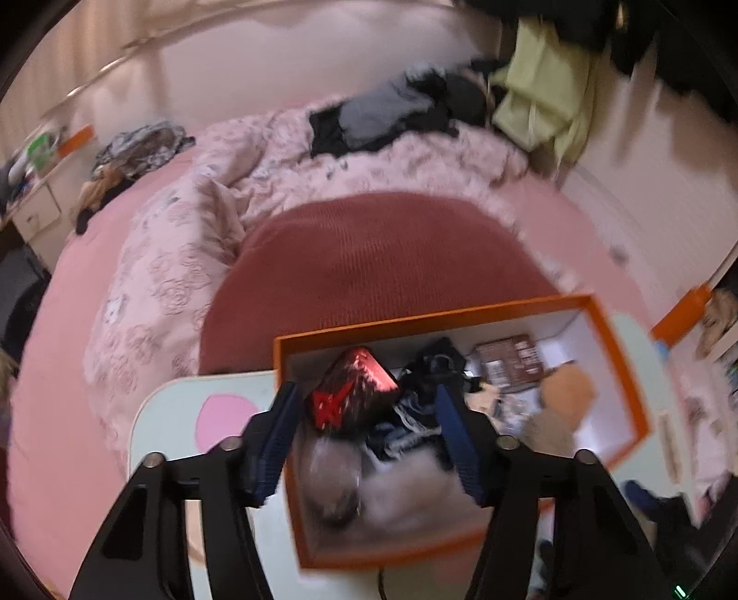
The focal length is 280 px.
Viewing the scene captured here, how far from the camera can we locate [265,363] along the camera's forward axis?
0.207 metres

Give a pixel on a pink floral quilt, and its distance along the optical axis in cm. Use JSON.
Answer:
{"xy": [193, 240], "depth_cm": 24.8}

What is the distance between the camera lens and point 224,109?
0.802 metres

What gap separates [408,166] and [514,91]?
0.510 m

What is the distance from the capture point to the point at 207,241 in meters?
0.264

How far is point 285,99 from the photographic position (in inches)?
32.92

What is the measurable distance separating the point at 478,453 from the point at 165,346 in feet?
0.864

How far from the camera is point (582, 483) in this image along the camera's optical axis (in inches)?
1.93

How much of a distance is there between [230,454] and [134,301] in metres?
0.255

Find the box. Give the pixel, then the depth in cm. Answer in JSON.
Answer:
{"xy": [462, 314], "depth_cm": 15.9}

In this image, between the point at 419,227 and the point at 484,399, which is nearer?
the point at 484,399

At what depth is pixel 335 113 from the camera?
0.713 meters

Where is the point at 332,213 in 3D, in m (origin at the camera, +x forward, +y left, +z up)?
(0.265, 0.035, 0.098)

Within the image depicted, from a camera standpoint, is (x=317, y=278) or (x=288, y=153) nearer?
(x=317, y=278)

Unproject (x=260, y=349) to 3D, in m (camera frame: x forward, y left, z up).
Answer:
(0.205, 0.083, -0.027)

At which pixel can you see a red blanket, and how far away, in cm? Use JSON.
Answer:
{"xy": [377, 258], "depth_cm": 22.1}

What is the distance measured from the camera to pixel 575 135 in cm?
54.4

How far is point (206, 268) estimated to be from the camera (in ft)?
0.822

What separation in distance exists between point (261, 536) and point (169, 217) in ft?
1.057

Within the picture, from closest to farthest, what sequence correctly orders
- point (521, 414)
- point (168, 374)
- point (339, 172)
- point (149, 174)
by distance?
point (521, 414) → point (168, 374) → point (339, 172) → point (149, 174)
